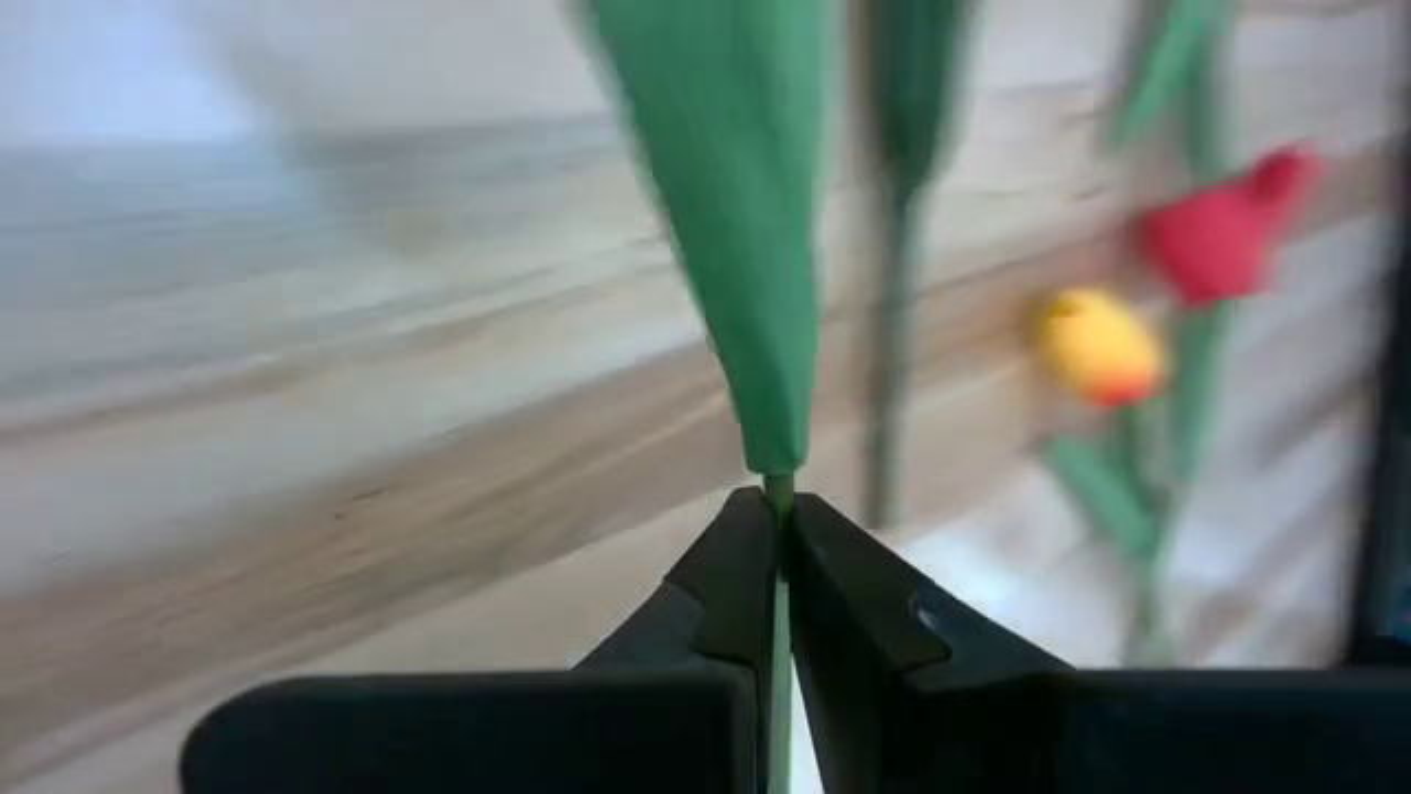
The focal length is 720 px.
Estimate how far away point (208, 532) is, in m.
0.115
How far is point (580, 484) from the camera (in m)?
0.155
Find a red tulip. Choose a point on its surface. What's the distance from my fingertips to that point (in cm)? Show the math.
Where the fingertips would meet: pixel (779, 529), depth ≈ 11.0 cm
Red tulip: pixel (1207, 234), depth ≈ 25.6 cm
Ahead = object depth - fingertip depth = 25.6 - 11.0 = 14.6 cm
Right of the fingertips ≈ 16.9 cm
Down from the fingertips ≈ -8.0 cm
Total distance = √(ahead² + right² + down²) = √(14.6² + 16.9² + (-8.0)²) = 23.7 cm
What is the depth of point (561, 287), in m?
0.145
